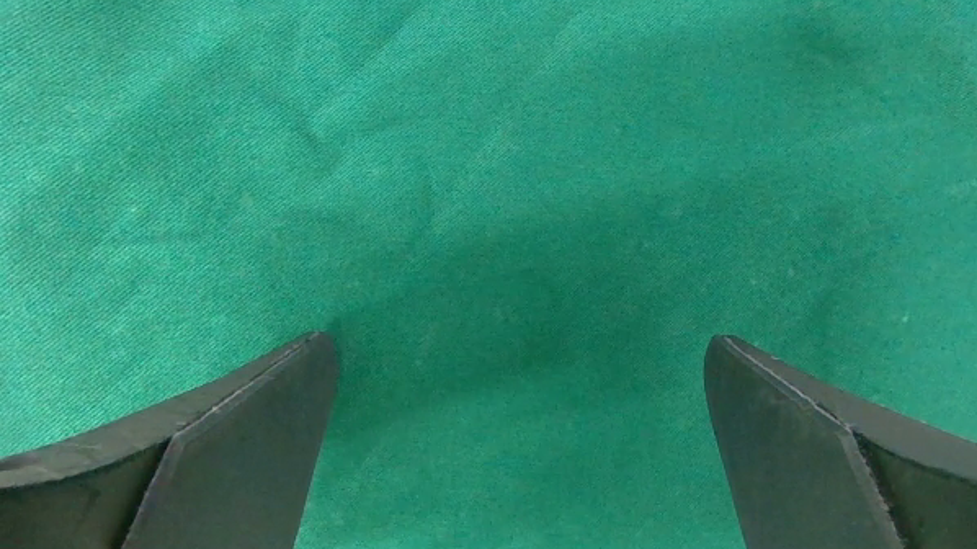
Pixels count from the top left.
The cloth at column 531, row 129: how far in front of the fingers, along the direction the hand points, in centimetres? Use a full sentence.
Depth-wise, along the approach, the cloth at column 531, row 129 lies in front of the fingers by 5.0 centimetres.
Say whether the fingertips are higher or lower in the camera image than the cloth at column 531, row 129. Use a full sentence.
The fingertips are lower in the camera image.
